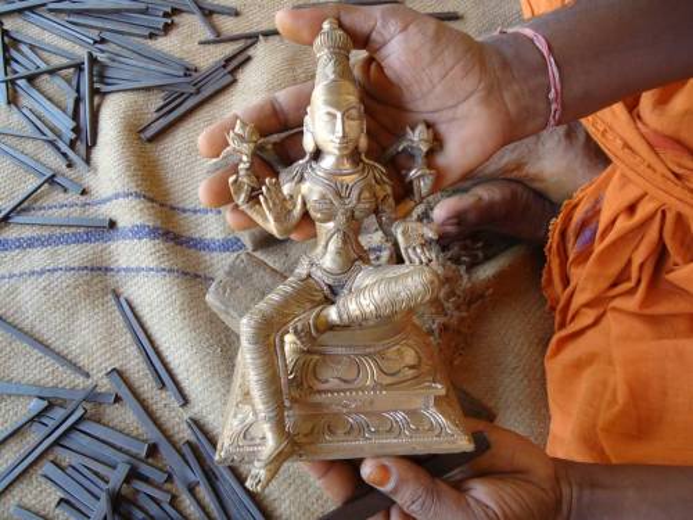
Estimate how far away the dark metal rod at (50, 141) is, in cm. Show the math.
Opposite edges: (15, 105), (70, 168)
Real span ≈ 7.2 cm
Span in the image = √((70 - 15)² + (168 - 105)²) = 84 px
Focal length ≈ 730 px
Distance = focal length · real span / span in the image = 730 · 7.2 / 84 = 62.6 cm
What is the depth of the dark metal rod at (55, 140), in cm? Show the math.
Opposite edges: (21, 107), (88, 169)
Real span ≈ 7.9 cm
Span in the image = √((88 - 21)² + (169 - 107)²) = 91 px
Distance = focal length · real span / span in the image = 730 · 7.9 / 91 = 63.4 cm
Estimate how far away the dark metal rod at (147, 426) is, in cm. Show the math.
Opposite edges: (111, 368), (191, 485)
Real span ≈ 9.8 cm
Span in the image = √((191 - 111)² + (485 - 368)²) = 142 px
Distance = focal length · real span / span in the image = 730 · 9.8 / 142 = 50.4 cm
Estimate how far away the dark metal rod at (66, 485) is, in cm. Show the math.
Opposite edges: (43, 465), (94, 509)
Real span ≈ 4.4 cm
Span in the image = √((94 - 43)² + (509 - 465)²) = 67 px
Distance = focal length · real span / span in the image = 730 · 4.4 / 67 = 47.9 cm
